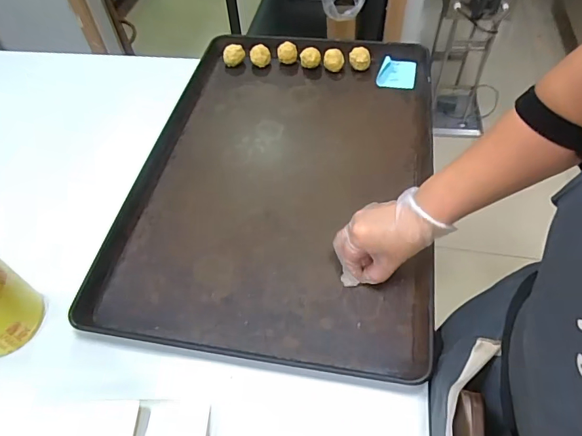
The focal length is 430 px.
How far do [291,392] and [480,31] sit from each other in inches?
62.18

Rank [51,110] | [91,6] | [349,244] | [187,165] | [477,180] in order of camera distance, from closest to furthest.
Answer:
[477,180]
[349,244]
[187,165]
[51,110]
[91,6]

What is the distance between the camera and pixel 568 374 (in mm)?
206

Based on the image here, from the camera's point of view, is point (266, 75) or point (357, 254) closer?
point (357, 254)

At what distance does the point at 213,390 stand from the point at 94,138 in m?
0.690

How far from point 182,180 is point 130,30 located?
217.8cm

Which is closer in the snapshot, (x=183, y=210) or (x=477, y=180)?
(x=477, y=180)

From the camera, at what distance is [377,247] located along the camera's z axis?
1.510ft

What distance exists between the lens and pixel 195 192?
610mm

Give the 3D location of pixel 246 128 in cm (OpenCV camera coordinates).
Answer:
(-7.3, -14.8, 70.7)

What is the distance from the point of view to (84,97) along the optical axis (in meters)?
0.896

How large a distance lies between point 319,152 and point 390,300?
10.73 inches

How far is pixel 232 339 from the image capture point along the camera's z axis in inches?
18.85

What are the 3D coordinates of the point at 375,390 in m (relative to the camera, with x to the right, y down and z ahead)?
(0.088, 0.179, 0.445)

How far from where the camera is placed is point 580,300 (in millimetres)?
194

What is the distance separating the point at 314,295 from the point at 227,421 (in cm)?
16.6

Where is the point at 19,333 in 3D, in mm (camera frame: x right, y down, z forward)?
(-305, 130, 482)

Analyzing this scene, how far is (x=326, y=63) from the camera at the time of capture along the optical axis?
30.87 inches

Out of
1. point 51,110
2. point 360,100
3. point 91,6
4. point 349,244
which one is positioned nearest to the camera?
point 349,244

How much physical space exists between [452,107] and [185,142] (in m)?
1.588

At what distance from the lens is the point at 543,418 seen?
0.750 ft

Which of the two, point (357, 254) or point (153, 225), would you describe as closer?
point (357, 254)

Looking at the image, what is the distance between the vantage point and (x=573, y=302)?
0.198 meters
